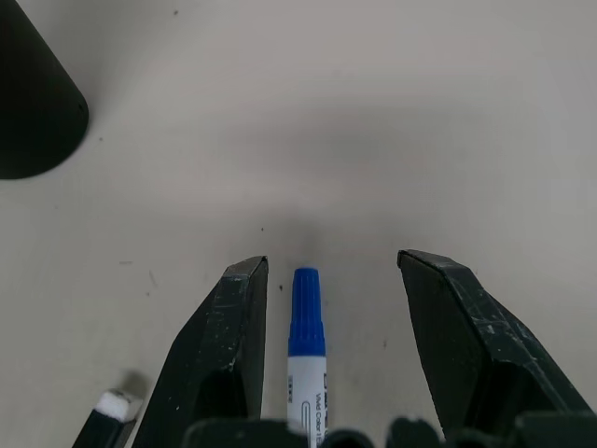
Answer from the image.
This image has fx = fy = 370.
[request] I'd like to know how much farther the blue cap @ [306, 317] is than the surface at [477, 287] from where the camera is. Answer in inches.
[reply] About 2.7 inches.
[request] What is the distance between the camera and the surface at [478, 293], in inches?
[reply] Somewhere near 2.8 inches.
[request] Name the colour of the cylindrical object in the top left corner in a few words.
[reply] Black
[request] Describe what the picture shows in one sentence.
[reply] A white marker with a blue cap lies between two dark gripper fingers on a pale, slightly marked surface, with a black cylindrical object at the top left and a partly visible black and white object at the bottom left.
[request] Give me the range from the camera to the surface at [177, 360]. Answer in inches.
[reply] Somewhere near 2.5 inches.
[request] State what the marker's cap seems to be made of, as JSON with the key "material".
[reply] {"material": "plastic"}
